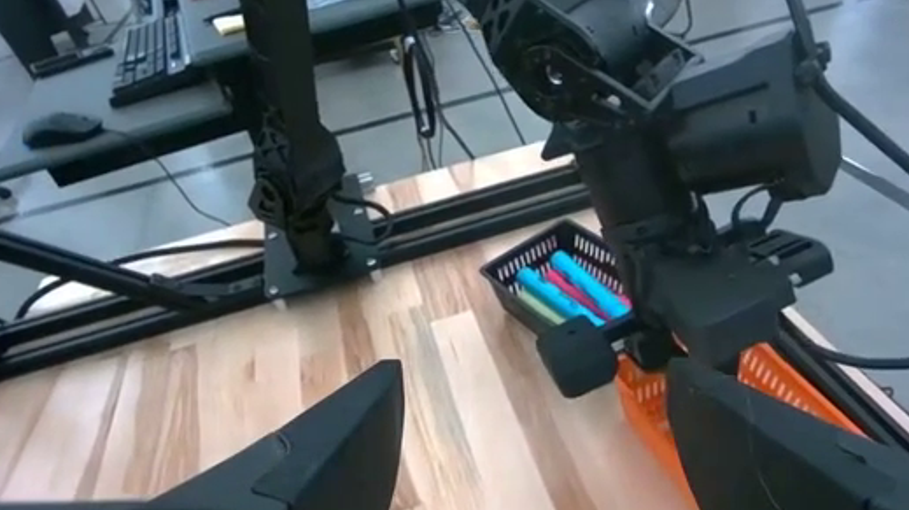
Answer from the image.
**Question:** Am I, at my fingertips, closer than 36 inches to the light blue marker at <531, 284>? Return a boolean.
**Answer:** true

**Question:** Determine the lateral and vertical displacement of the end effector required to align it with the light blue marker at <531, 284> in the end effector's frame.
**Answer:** right by 1.5 inches and down by 5.5 inches

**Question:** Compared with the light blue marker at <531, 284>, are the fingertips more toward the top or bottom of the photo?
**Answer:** bottom

